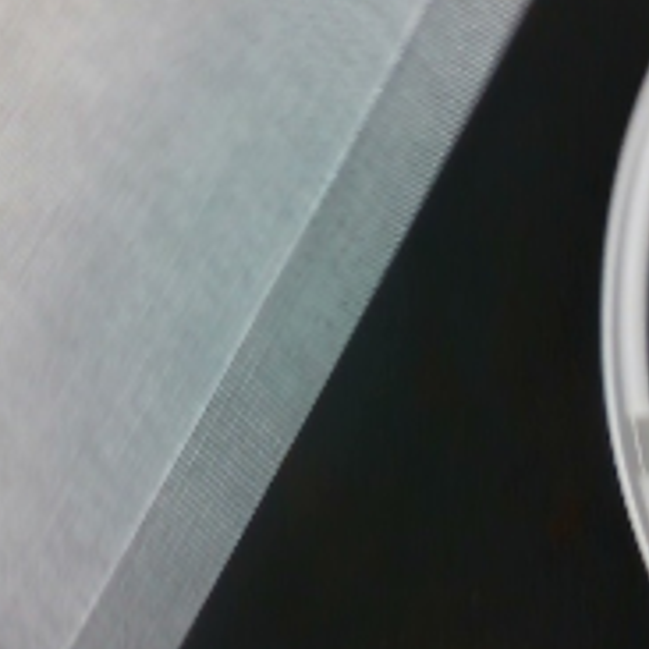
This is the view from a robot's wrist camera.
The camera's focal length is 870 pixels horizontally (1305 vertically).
Query: What's the depth of pixel column 93, row 618 in this frame, in cm? Answer in a sentence.
Result: Relative to the camera, pixel column 93, row 618 sits at a depth of 43.9 centimeters.
Query: For this image, determine the depth of pixel column 420, row 108. Give it in cm. Answer in a sentence.
Result: Pixel column 420, row 108 lies at roughly 46.5 centimeters from the camera.
Query: Could you work out the distance between pixel column 420, row 108 and pixel column 257, row 445, in cm? Answer in a sentence.
Result: A straight line from pixel column 420, row 108 to pixel column 257, row 445 would be 14.7 centimeters long.
Query: How far is pixel column 93, row 618 from pixel column 136, row 391, in cm? Reply in plain English.
Result: Straight-line distance, pixel column 93, row 618 to pixel column 136, row 391: 7.8 centimeters.
Query: Quick one: depth of pixel column 51, row 93, in cm? Answer in a sentence.
Result: Pixel column 51, row 93 has a depth from the camera of 46.0 centimeters.
Query: distance camera pixel column 136, row 391
Give it in cm. Tell me briefly.
Result: The depth of pixel column 136, row 391 is 44.9 centimeters.
Query: Find the depth of pixel column 445, row 384. Give it in cm. Tell me briefly.
Result: Pixel column 445, row 384 is at a depth of 45.2 centimeters.
